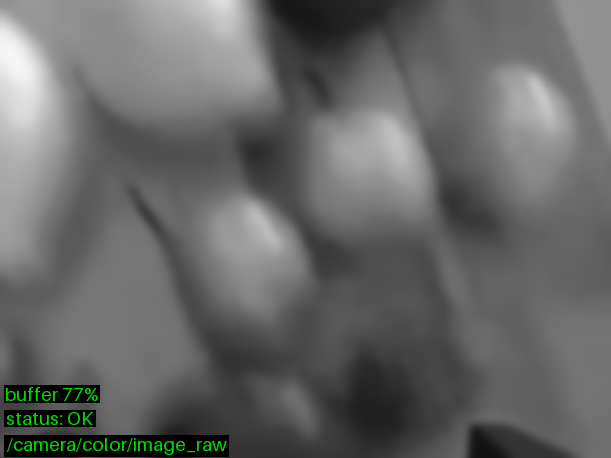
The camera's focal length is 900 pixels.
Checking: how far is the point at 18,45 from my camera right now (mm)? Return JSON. {"estimate_mm": 196}
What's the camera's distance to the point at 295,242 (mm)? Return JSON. {"estimate_mm": 196}
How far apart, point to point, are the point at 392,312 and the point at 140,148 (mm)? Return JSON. {"estimate_mm": 74}
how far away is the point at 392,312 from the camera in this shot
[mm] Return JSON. {"estimate_mm": 213}
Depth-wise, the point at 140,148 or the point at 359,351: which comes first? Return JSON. {"estimate": "point at 359,351"}
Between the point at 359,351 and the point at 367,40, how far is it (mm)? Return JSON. {"estimate_mm": 88}
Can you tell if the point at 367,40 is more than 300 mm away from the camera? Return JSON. {"estimate": false}
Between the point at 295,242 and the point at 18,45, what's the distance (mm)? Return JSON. {"estimate_mm": 75}
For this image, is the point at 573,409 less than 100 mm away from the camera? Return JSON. {"estimate": false}
